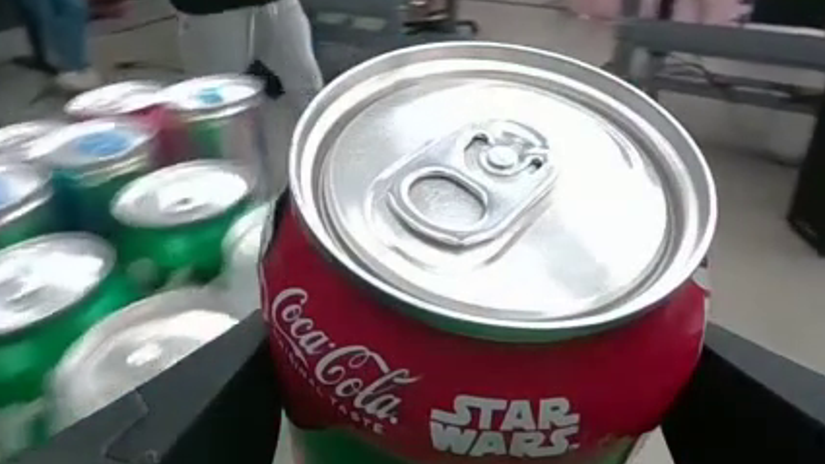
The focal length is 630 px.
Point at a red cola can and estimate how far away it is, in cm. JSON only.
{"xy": [484, 290], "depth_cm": 7.1}
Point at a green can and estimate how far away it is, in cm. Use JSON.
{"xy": [22, 303], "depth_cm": 20.4}
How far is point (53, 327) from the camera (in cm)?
20.1
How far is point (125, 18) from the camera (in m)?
4.762
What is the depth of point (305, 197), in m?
0.075
